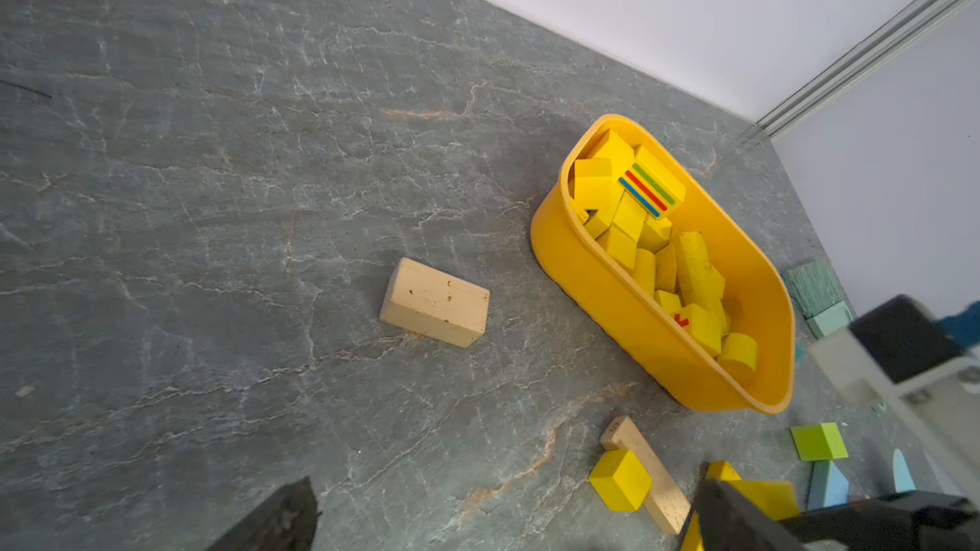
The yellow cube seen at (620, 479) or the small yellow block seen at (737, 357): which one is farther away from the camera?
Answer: small yellow block
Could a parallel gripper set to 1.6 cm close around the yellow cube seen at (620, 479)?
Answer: No.
